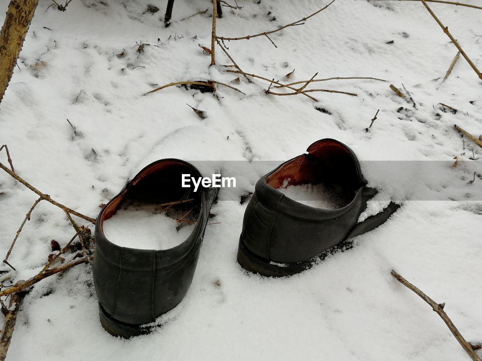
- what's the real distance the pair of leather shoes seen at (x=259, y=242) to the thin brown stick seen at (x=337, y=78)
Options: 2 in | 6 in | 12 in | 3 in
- 12 in
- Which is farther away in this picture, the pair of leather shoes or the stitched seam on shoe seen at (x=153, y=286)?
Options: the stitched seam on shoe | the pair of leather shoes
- the pair of leather shoes
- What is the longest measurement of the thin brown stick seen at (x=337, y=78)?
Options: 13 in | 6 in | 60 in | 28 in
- 6 in
